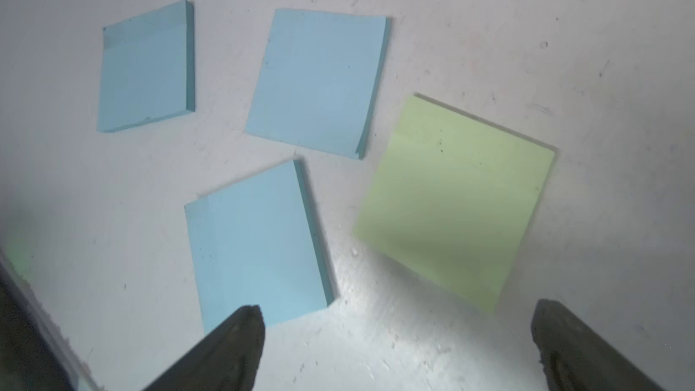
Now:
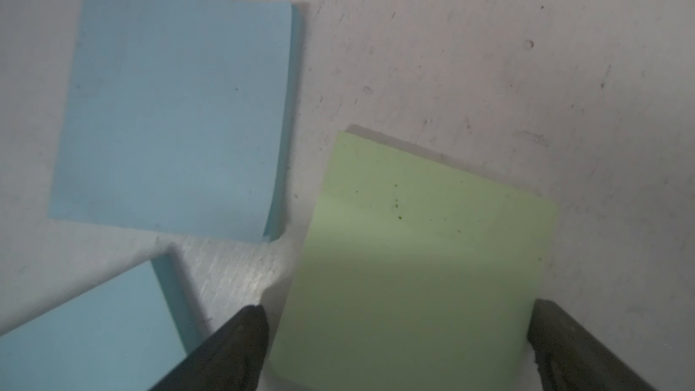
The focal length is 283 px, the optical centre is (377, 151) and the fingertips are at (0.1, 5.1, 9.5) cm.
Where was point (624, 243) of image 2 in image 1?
[607, 189]
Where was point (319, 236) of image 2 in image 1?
[389, 157]
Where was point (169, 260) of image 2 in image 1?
[300, 164]
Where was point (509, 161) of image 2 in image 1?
[522, 123]
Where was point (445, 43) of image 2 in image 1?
[483, 43]
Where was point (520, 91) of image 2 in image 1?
[534, 76]
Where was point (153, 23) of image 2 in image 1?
[306, 29]
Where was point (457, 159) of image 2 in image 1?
[484, 119]
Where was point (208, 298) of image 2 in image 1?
[319, 190]
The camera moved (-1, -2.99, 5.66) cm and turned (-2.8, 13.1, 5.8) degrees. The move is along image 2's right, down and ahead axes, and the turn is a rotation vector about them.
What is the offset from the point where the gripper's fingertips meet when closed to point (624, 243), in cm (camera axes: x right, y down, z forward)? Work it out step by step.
Same point in image 1: (607, 189)
Lens distortion: small
Corrected for the turn = (607, 189) rotated by (2.8, -13.1, -5.8) degrees = (516, 154)
Disparity in x = 516 - 624 = -108 px
Pixels from centre = 516 - 377 = 139 px
Depth = (focal length * move right - pixels from centre * move ahead) / disparity = (283 * (-1) - 139 * 5.66) / (-108) = (-283 - 786.74) / (-108) = -1069.74 / (-108) = 9.9 cm
Right of the camera ≈ 8.6 cm
Down from the camera ≈ 3.0 cm
Offset = (right, down, depth) - fingertips = (8.6, 3.0, 9.9) - (0.1, 5.1, 9.5) = (8.5, -2.1, 0.4) cm
Is that point where the fingertips would close? no
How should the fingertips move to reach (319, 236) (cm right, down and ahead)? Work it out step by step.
Same point in image 1: (389, 157)
Lens distortion: small
Corrected for the turn = (389, 157) rotated by (2.8, -13.1, -5.8) degrees = (324, 145)
Disparity in y = 145 - 236 = -91 px
Pixels from centre = 145 - 151 = -6 px
Depth = (focal length * move down - pixels from centre * move ahead) / disparity = (283 * (-2.99) - (-6) * 5.66) / (-91) = (-846.17 - (-33.96)) / (-91) = -812.21 / (-91) = 8.9 cm
Right of the camera ≈ -1.9 cm
Down from the camera ≈ 2.5 cm
Offset = (right, down, depth) - fingertips = (-1.9, 2.5, 8.9) - (0.1, 5.1, 9.5) = (-2.0, -2.6, -0.6) cm
Is that point where the fingertips would close? no
